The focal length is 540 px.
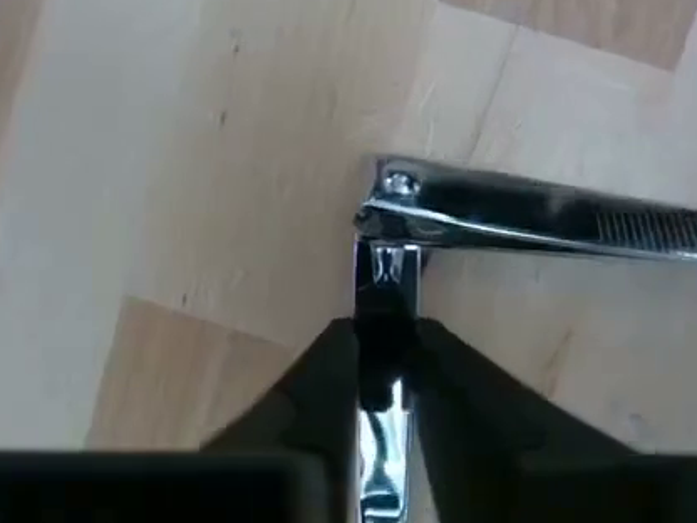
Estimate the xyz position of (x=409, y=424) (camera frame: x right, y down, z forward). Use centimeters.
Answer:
(1.1, 2.9, 9.6)

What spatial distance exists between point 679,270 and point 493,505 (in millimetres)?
53

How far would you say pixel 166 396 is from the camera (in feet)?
0.321

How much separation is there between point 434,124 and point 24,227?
74 millimetres

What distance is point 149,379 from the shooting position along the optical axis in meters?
0.097

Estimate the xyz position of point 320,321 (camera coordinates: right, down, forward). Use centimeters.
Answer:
(-0.5, 1.0, 9.4)

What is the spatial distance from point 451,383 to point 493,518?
0.063 feet

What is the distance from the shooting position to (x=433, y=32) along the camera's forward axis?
8.4 centimetres

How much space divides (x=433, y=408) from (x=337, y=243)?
31 mm

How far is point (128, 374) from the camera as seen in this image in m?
0.098

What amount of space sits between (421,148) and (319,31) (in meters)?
0.025

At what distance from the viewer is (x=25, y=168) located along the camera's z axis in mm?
92

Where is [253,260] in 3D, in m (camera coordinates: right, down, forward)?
(-0.016, 0.000, 0.092)

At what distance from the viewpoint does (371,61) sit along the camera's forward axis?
86mm

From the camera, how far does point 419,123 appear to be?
86 mm

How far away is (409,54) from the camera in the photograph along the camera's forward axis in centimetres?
8.5

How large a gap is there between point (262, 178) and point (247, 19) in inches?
1.01

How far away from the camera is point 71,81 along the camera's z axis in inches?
3.52
